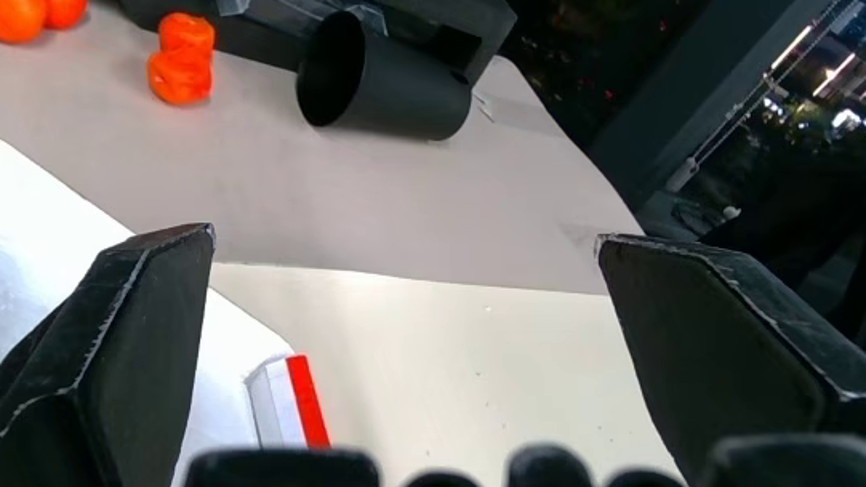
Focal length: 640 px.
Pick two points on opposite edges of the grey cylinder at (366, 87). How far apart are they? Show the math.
Physical size ~ 12.2 cm
Edge pixels: (304, 54), (452, 134)
Apparent size = sqrt((452 - 304)**2 + (134 - 54)**2) = 168 px
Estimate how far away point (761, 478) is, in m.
0.050
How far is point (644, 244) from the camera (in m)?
0.090
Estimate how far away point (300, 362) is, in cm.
23.3
